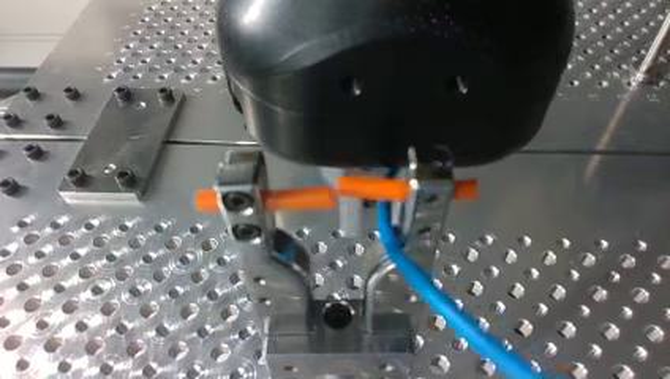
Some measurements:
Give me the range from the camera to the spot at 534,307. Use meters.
Depth: 0.234 m.
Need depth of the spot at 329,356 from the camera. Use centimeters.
Its depth is about 9.1 cm.
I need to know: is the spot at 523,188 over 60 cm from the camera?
no
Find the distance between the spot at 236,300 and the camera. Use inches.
9.5 in or so.
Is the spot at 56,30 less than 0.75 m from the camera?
no
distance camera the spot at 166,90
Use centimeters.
The spot at 166,90 sits about 33.6 cm away.
